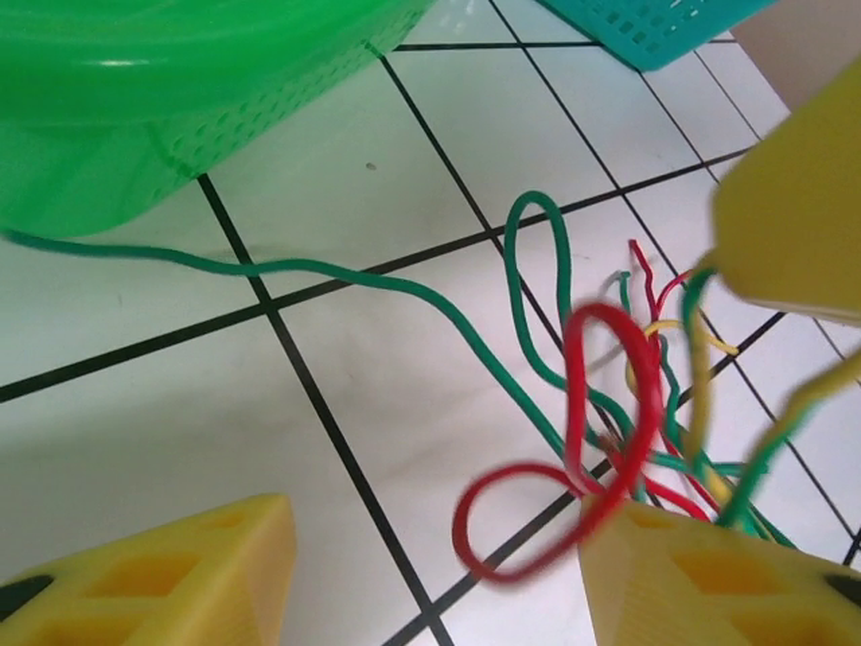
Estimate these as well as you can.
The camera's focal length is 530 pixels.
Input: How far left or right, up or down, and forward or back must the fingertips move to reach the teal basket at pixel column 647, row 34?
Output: Right 13 cm, up 9 cm and forward 29 cm.
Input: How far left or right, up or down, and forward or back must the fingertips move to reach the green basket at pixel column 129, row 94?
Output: Left 4 cm, up 7 cm and forward 0 cm.
